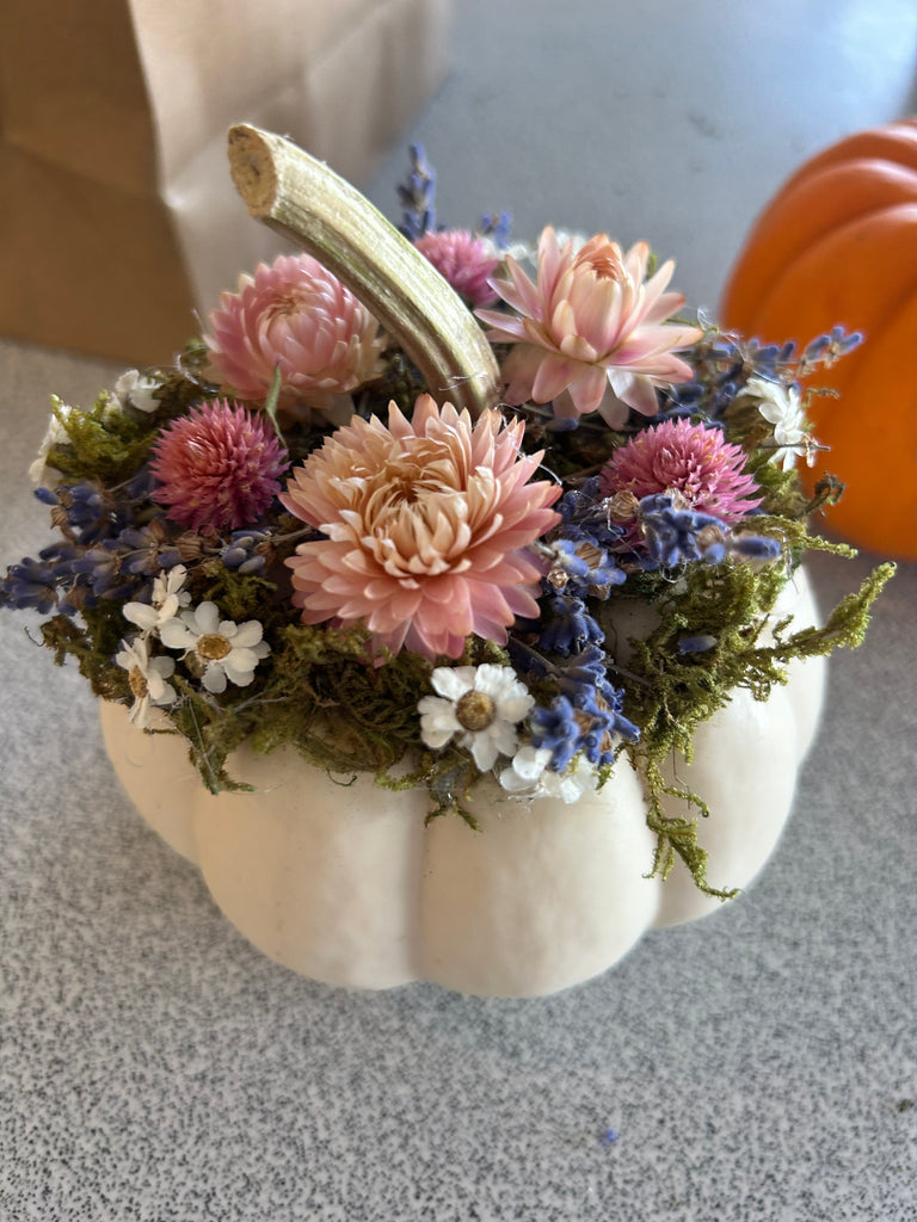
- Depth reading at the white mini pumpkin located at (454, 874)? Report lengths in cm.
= 21.0
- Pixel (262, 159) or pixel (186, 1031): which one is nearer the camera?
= pixel (262, 159)
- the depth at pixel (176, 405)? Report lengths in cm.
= 22.7
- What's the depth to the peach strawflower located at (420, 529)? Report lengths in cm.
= 17.5
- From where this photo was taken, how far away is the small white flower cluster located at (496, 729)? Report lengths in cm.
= 18.2
